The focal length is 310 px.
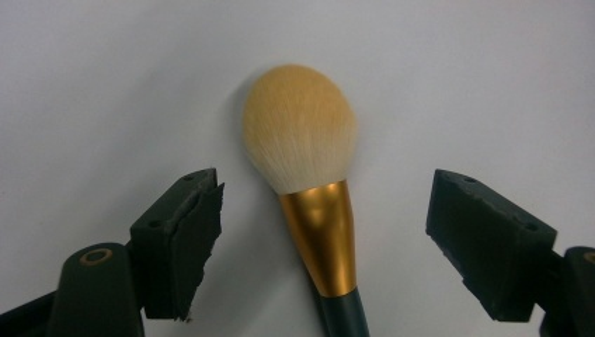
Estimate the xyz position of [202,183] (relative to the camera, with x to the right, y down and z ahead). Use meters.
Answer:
(-0.027, 0.004, 0.088)

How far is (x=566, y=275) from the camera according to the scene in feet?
0.195

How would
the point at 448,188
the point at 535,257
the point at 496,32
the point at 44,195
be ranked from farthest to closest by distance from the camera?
the point at 496,32
the point at 44,195
the point at 448,188
the point at 535,257

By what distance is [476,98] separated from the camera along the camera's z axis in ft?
0.544

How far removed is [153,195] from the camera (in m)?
0.135

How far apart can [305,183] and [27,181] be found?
0.117 meters

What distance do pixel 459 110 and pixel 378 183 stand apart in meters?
0.062

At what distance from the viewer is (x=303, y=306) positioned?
0.462ft

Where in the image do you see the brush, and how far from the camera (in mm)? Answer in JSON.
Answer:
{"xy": [309, 184], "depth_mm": 121}

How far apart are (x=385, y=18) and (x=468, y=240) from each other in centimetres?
12.7

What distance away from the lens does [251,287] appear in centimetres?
13.8

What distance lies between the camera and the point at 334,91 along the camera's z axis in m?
0.122

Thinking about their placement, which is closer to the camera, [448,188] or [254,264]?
[448,188]

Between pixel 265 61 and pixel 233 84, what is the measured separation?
2.0cm

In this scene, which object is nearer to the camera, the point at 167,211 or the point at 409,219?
the point at 167,211

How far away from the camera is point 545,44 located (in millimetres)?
177

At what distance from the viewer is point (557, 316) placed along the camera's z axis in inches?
2.45

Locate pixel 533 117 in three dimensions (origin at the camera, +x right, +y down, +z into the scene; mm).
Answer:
(134, -29, 171)
